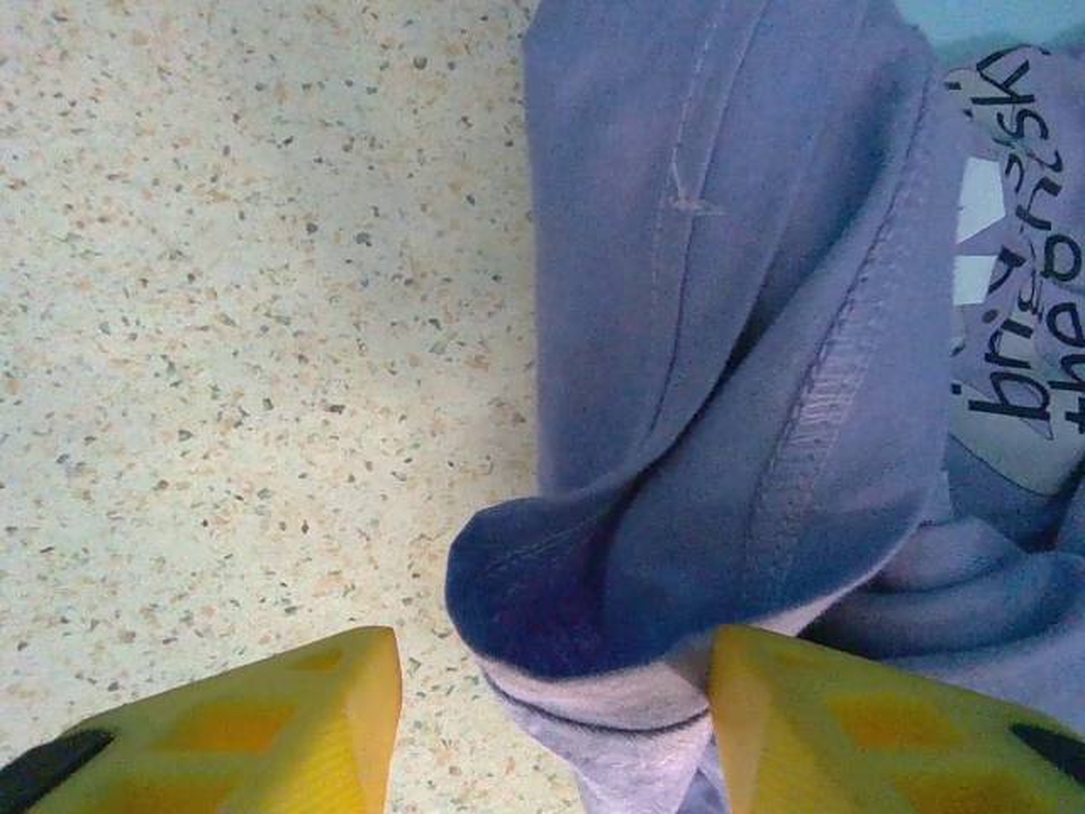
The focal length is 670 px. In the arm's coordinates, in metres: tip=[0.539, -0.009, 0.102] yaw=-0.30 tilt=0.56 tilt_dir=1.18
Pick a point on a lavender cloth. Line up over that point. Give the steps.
Lavender cloth: at (751, 165)
Going straight down, the gripper lands at: (550, 641)
Offset right in the image ≈ 0.028 m
Offset up in the image ≈ 0.069 m
Image right, in the arm's axes = (cos(yaw), sin(yaw)) = (cos(-0.30), sin(-0.30)) = (0.955, -0.296)
Image up, in the arm's axes = (-sin(yaw), cos(yaw)) = (0.296, 0.955)
Move = offset right × image right + offset up × image up = 0.028 × (0.955, -0.296) + 0.069 × (0.296, 0.955) = (0.047, 0.058) m
Target = tip + move = (0.539, -0.009) + (0.047, 0.058) = (0.586, 0.049) m
Distance to move = √(0.047² + 0.058²) = 0.075 m
Already lined up (within 0.02 m)? 0.075 ≥ 0.02, so no
